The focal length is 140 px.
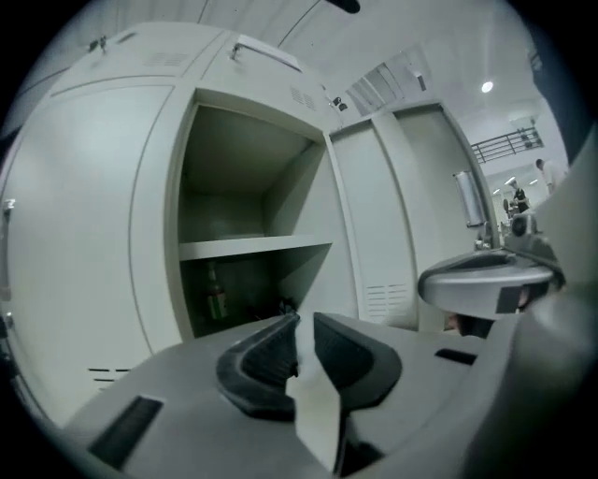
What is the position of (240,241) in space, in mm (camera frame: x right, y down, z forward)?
(-77, 2, 172)

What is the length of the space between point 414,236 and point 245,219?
527mm

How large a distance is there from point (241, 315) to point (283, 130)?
552 millimetres

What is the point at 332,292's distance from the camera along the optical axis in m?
0.29

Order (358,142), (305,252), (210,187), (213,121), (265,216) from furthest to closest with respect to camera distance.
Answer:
(265,216), (210,187), (305,252), (358,142), (213,121)

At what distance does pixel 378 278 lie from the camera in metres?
0.22

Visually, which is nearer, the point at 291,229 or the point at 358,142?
the point at 358,142

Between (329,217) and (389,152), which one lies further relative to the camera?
(329,217)

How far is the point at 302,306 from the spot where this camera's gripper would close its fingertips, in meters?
0.31

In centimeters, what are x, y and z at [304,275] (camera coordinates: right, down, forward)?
(0.9, 9.3, 37.0)

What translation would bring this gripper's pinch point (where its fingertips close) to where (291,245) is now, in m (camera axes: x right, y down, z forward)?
(-0.023, -0.046, 0.107)

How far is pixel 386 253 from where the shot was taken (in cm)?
21.1

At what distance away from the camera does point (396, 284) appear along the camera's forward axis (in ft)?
0.66

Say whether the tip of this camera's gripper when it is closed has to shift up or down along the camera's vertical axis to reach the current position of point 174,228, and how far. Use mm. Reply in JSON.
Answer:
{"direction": "up", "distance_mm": 64}

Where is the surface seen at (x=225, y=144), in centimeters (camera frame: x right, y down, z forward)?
(-15.8, -20.2, 24.3)

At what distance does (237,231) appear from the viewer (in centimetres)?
50.5

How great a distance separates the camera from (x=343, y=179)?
24.6 cm

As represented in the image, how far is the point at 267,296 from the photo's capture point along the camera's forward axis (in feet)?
1.70

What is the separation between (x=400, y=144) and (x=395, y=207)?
0.11 meters

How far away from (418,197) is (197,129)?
39.2 cm

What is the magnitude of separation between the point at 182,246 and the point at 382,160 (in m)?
0.32

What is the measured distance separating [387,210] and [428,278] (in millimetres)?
155

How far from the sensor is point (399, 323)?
195mm

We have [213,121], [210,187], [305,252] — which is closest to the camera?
[213,121]

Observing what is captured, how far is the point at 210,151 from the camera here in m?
0.25

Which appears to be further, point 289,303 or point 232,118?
point 289,303

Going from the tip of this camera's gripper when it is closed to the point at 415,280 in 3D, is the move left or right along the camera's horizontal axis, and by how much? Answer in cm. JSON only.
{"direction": "right", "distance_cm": 17.4}
